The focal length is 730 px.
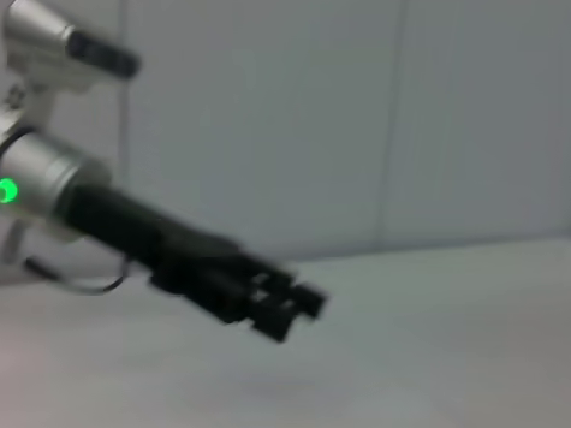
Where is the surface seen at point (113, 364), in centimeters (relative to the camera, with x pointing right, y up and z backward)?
(-16.1, -14.2, -68.9)

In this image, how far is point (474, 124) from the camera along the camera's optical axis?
1116 millimetres

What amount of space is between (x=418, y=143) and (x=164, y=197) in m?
0.40

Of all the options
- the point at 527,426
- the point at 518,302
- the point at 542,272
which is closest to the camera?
the point at 527,426

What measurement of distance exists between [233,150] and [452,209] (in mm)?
395

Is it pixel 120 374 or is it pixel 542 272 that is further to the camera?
pixel 542 272

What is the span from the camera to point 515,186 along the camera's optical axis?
3.891 ft

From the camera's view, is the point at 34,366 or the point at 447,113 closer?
the point at 34,366

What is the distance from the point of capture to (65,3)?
79.8 centimetres

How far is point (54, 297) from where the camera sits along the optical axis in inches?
32.97

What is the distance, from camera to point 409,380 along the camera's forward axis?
2.344ft

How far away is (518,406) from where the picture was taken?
0.68 m

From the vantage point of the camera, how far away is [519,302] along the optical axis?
0.98m

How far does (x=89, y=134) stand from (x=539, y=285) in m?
0.66

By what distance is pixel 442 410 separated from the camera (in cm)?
66.2

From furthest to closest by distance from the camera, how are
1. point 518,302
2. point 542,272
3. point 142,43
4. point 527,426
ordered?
point 542,272
point 518,302
point 142,43
point 527,426

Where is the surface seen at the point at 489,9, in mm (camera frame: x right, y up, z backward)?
(299, 301, -1070)

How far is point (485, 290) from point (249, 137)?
1.268ft

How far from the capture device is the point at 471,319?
89.9cm

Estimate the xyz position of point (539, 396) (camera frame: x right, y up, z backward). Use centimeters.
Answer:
(24.4, -17.5, -71.0)

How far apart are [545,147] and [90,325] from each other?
2.573ft

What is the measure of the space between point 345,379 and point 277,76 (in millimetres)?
420
